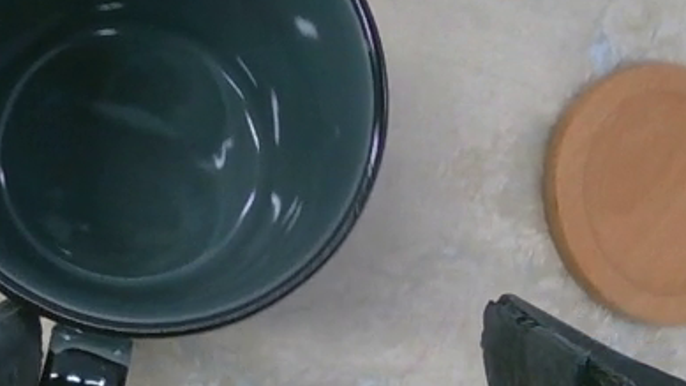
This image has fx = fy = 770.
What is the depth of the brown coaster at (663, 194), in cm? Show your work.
True size ≈ 8.8 cm
Edge pixels: (662, 64), (662, 323)
Size in pixels = 323 - 64 = 259 px
Depth = focal length × true size / size in pixels = 770 × 8.8 / 259 = 26.2 cm
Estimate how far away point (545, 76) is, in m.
0.26
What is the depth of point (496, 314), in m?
0.14
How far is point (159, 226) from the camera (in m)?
0.20
